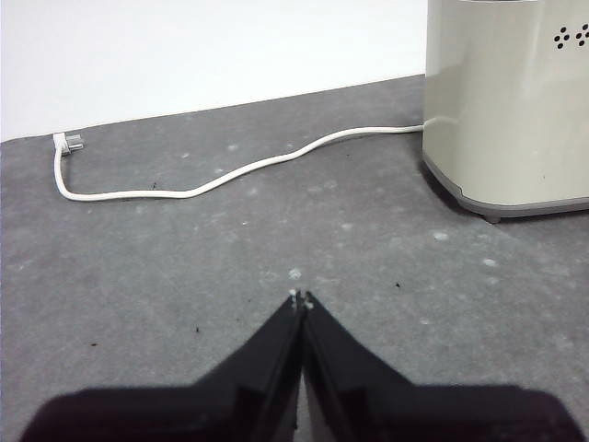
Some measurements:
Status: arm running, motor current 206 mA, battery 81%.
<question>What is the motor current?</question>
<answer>206 mA</answer>
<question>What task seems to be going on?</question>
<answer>The task isn't clear, but the gripper is empty and near an unplugged appliance.</answer>
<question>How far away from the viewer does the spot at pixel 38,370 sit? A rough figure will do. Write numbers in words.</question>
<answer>Twenty-seven centimetres.</answer>
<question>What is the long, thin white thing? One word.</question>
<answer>Cord</answer>
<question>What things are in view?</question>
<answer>A cream appliance, a white cord with a plug, a grey surface, and dark gripper fingers.</answer>
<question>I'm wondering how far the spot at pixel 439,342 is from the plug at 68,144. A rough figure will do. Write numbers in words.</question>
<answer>Fifty-seven centimetres.</answer>
